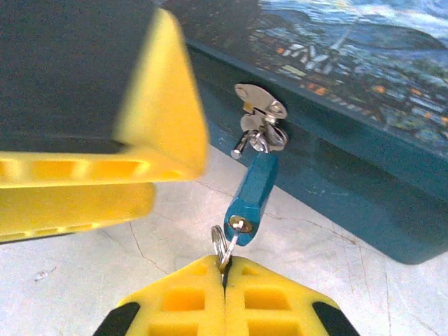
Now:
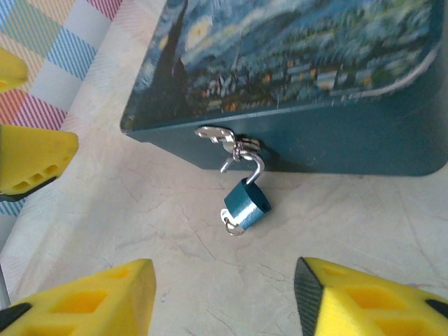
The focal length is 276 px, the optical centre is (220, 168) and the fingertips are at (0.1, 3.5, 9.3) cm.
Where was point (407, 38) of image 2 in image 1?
out of view
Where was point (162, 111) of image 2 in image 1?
[205, 32]
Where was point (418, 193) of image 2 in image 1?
[404, 285]
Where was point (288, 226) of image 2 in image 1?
[255, 258]
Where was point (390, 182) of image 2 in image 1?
[380, 261]
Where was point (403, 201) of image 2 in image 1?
[387, 286]
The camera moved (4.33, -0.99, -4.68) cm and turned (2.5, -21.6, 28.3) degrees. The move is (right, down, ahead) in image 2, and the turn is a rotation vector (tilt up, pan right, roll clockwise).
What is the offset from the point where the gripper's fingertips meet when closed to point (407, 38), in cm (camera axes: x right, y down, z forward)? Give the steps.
Same point in image 1: out of view, so can't triangulate
Depth by eye ≈ 7.5 cm
Right of the camera = (x - centre x) · depth / focal length = (407 - 220) · 7.5 / 276 = 5.1 cm
Down from the camera = (y - centre y) · depth / focal length = (38 - 168) · 7.5 / 276 = -3.5 cm
From the fingertips = (right, down, depth) - fingertips = (5.1, -3.5, 7.5) - (0.1, 3.5, 9.3) = (5.0, -7.0, -1.8) cm
Would the fingertips close on that exact spot? no
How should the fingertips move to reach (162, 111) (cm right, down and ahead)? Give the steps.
Same point in image 1: (205, 32)
Lens distortion: small
Without the rotation = (205, 32) rotated by (-2.5, 21.6, -28.3) degrees = (246, 43)
Shift in x = 246 - 162 = 84 px
Pixels from centre = 246 - 220 = 26 px
Depth = (focal length · move right - pixels from centre · move ahead) / shift = (276 · 4.33 - 26 · (-4.68)) / 84 = (1195.08 - (-121.68)) / 84 = 1316.76 / 84 = 15.7 cm
Right of the camera = (x - centre x) · depth / focal length = (162 - 220) · 15.7 / 276 = -3.3 cm
Down from the camera = (y - centre y) · depth / focal length = (111 - 168) · 15.7 / 276 = -3.2 cm
From the fingertips = (right, down, depth) - fingertips = (-3.3, -3.2, 15.7) - (0.1, 3.5, 9.3) = (-3.4, -6.7, 6.4) cm
Would the fingertips close on that exact spot? no
